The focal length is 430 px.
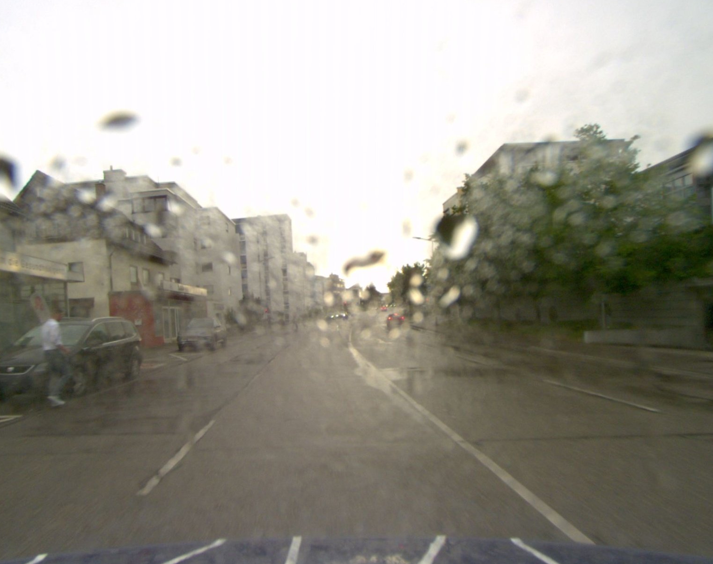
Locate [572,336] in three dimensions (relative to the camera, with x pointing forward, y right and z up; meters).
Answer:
(20.12, 9.30, -2.50)

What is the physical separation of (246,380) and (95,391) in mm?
3823

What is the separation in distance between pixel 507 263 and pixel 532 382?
1583 cm

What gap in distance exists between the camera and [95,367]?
885cm

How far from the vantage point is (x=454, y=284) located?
34277 mm

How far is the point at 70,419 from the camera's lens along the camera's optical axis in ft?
22.4

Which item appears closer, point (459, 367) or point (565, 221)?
point (459, 367)

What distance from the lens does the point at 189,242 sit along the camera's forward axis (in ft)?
150

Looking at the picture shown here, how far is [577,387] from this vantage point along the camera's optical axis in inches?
377

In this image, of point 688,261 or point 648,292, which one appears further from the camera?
point 648,292

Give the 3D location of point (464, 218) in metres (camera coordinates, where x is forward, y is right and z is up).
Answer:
(31.57, 7.20, 4.24)

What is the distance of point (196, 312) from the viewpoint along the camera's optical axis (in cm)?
3232

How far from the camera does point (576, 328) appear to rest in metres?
21.2

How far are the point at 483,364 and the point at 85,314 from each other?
21.8 meters

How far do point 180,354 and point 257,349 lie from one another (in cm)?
397

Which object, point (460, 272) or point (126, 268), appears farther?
point (460, 272)

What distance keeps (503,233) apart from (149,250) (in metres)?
22.6

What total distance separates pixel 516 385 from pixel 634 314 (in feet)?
46.0

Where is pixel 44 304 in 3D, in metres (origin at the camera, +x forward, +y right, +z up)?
(13.47, -10.89, -0.75)

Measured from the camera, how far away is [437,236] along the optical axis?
121 feet

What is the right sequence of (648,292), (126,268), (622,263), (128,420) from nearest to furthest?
(128,420)
(622,263)
(648,292)
(126,268)

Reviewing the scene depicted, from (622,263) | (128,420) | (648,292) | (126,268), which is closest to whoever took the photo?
(128,420)

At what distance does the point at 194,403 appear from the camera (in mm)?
8234
